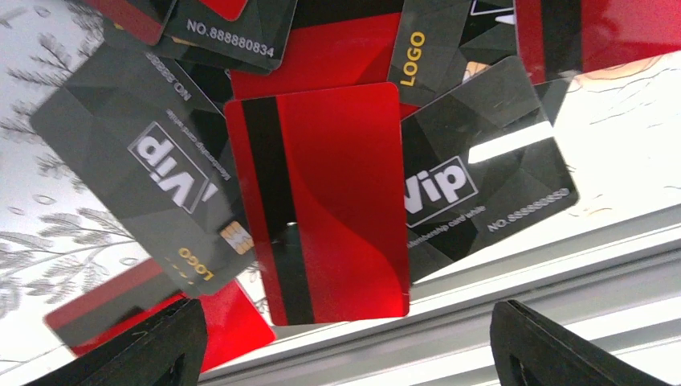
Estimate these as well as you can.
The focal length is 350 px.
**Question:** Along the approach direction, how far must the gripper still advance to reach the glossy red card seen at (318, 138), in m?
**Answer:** 0.037 m.

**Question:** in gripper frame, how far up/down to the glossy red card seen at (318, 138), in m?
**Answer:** Up by 0.040 m.

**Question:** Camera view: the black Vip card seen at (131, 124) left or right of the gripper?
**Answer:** Left.

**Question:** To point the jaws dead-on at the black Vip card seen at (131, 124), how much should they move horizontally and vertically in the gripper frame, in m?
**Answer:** Left by 0.073 m, then up by 0.043 m.

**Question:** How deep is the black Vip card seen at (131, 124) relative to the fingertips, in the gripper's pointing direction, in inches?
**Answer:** 1.6 in.

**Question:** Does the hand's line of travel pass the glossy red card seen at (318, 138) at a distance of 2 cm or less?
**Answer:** No.

